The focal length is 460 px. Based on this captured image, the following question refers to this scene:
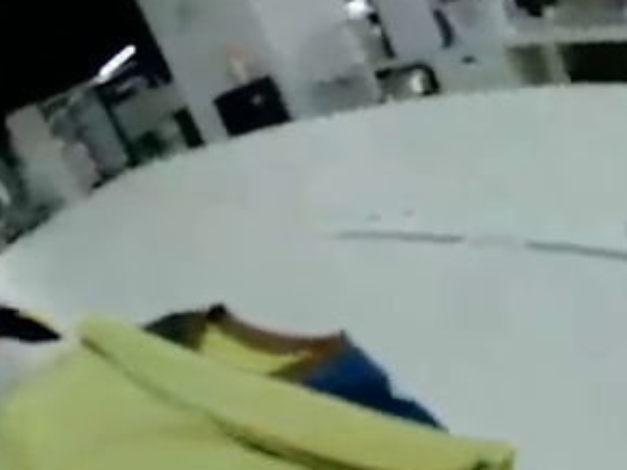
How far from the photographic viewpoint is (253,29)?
2.595 metres

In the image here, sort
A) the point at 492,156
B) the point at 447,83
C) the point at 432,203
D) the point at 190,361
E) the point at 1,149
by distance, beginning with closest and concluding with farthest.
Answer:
the point at 190,361 < the point at 432,203 < the point at 492,156 < the point at 447,83 < the point at 1,149

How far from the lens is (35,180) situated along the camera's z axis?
16.296 feet

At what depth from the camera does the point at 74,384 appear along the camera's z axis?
31.1 cm

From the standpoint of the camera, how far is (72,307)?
50.0cm

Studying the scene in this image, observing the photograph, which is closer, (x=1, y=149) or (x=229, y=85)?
(x=229, y=85)

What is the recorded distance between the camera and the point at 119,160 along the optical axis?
18.444ft

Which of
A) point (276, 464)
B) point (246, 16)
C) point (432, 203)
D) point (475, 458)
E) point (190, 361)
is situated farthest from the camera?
point (246, 16)

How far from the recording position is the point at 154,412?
249 mm

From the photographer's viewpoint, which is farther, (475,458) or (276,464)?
(276,464)

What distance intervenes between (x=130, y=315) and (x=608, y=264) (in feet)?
1.336

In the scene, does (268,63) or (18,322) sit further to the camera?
(268,63)

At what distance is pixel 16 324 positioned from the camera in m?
0.341

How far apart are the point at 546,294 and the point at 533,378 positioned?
0.071 meters

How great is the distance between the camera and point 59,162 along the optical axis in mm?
5189

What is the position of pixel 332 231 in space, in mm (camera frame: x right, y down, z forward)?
(18, -3, 428)

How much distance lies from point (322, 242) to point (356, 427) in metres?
0.251

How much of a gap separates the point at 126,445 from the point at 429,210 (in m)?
0.312

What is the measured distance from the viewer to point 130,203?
1.016 metres

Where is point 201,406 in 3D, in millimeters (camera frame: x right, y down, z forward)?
(-59, 92, 225)

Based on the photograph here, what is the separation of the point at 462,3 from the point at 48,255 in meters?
2.142

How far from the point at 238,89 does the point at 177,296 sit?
95.96 inches

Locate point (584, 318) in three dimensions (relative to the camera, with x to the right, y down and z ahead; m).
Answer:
(0.150, 0.037, 0.213)
